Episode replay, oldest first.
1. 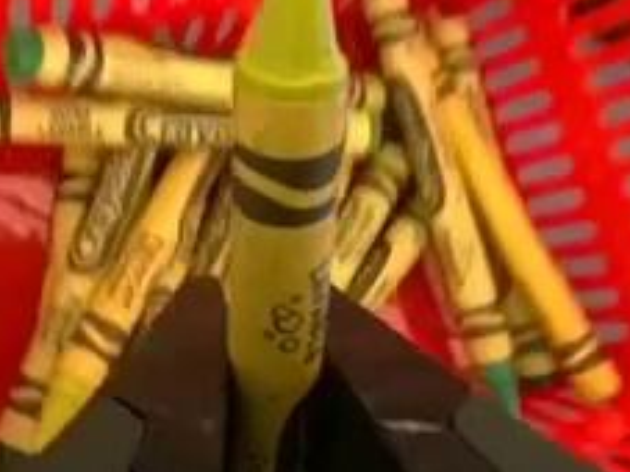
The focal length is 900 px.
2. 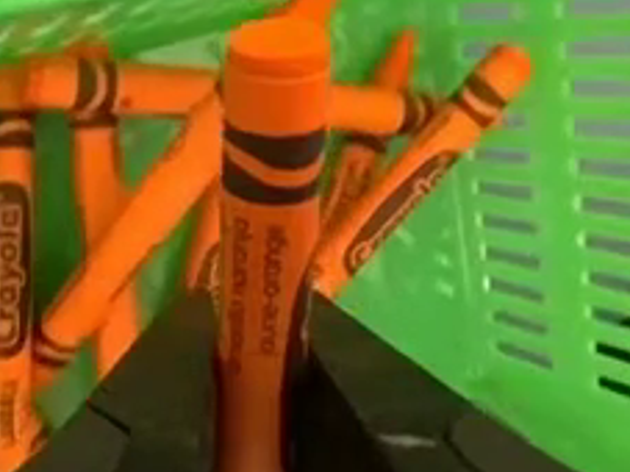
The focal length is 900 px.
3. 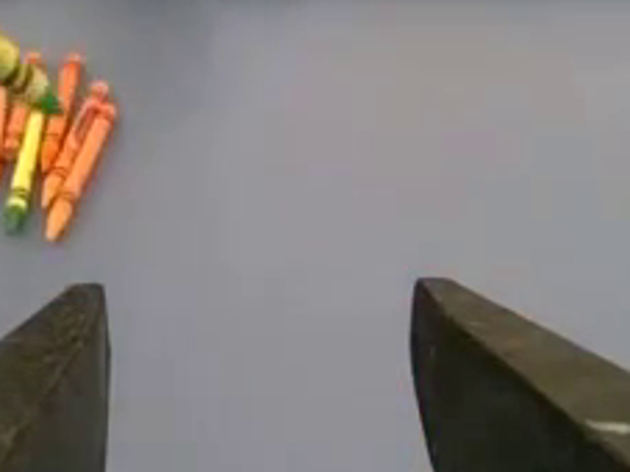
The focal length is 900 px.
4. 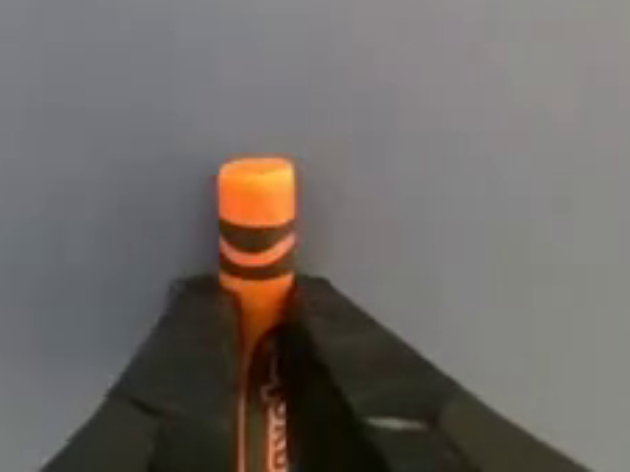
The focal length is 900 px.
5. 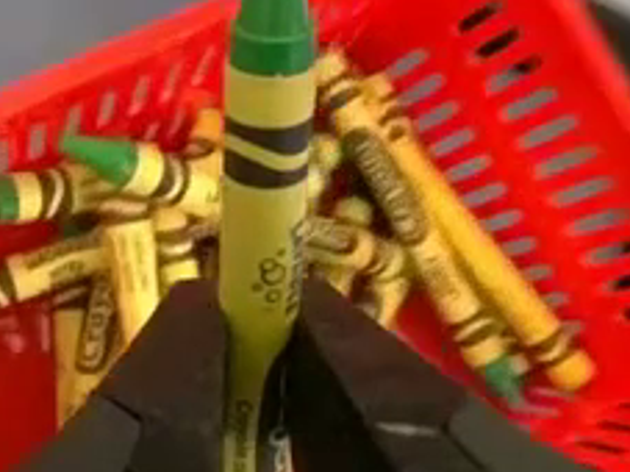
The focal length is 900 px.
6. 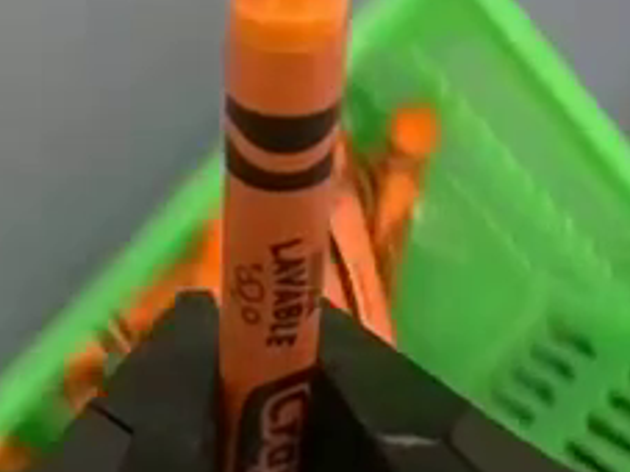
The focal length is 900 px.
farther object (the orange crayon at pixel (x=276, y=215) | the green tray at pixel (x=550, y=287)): The green tray.
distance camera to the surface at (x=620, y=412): 211 millimeters.
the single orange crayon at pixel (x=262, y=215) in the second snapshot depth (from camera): 78 millimeters.
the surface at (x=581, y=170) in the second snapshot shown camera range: 162 millimeters.
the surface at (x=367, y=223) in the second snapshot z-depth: 162 millimeters.
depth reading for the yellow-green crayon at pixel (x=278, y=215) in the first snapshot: 73 millimeters.
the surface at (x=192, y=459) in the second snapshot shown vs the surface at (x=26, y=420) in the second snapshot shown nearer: The surface at (x=192, y=459) in the second snapshot shown.
